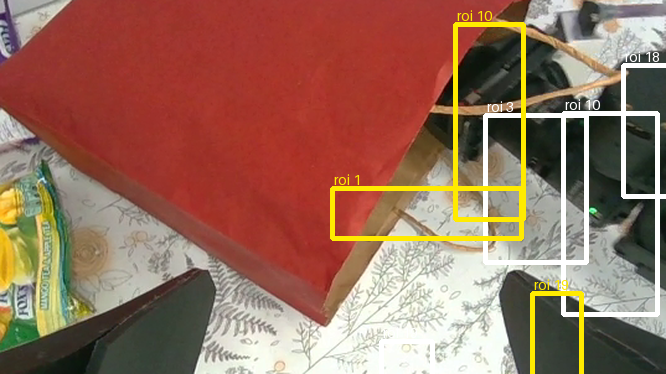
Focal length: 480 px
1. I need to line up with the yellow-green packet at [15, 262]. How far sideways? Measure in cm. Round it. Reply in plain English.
Roughly 26 cm left.
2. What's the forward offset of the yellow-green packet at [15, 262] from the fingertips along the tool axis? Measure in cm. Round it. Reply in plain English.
Roughly 12 cm ahead of the tips.
